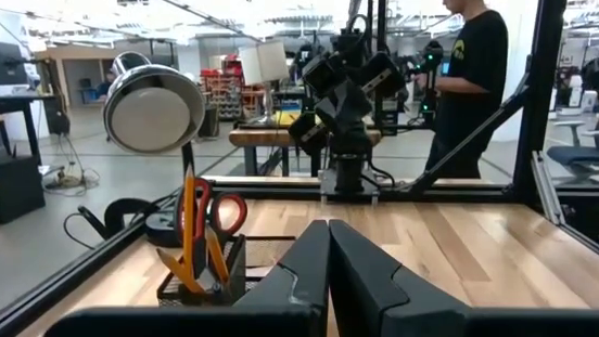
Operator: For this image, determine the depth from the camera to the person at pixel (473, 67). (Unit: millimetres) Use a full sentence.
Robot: The distance between the lens and the person at pixel (473, 67) is 1531 millimetres.
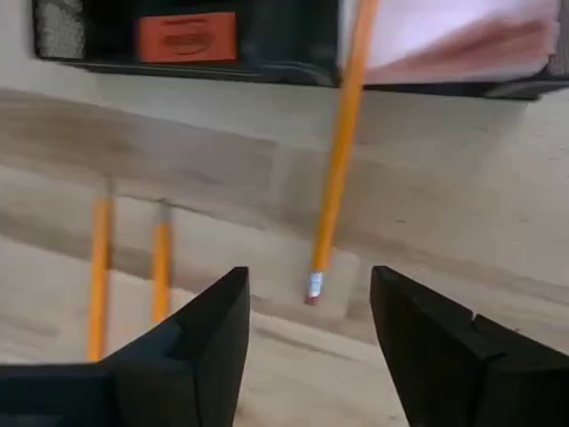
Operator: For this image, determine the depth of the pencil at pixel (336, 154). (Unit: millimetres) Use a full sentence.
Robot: The distance between the lens and the pencil at pixel (336, 154) is 177 millimetres.
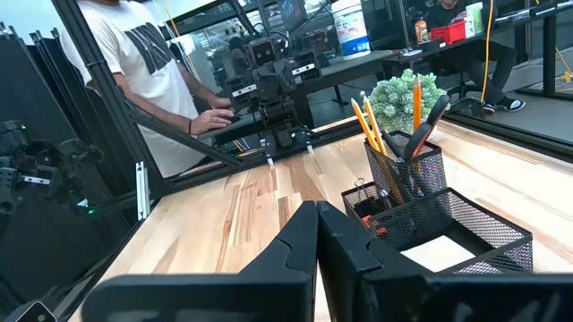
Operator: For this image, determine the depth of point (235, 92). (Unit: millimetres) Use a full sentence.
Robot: The distance between the lens and point (235, 92) is 561 millimetres.
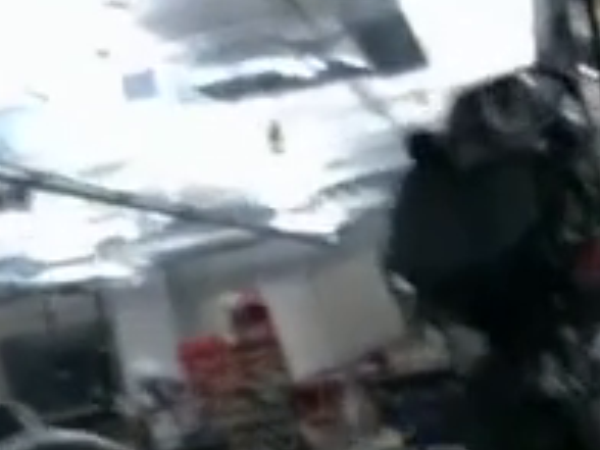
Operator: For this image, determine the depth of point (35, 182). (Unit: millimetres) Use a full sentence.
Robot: The distance between the lens and point (35, 182) is 5235 millimetres.
